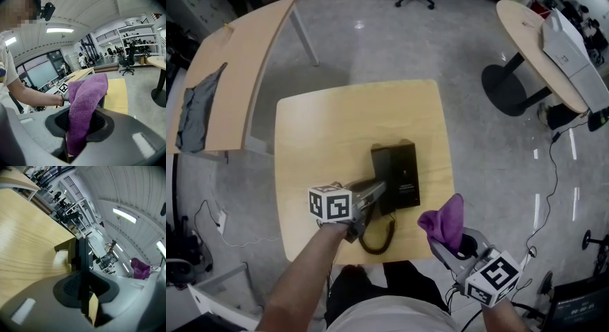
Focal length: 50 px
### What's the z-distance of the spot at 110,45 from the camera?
5.53 metres

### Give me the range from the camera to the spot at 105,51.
6.73 metres

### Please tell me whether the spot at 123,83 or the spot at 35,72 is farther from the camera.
The spot at 35,72

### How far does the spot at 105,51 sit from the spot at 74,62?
6.60 metres

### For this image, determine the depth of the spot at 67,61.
3.07 metres

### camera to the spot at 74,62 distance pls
3.03 metres

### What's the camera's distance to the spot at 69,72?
2.92 metres

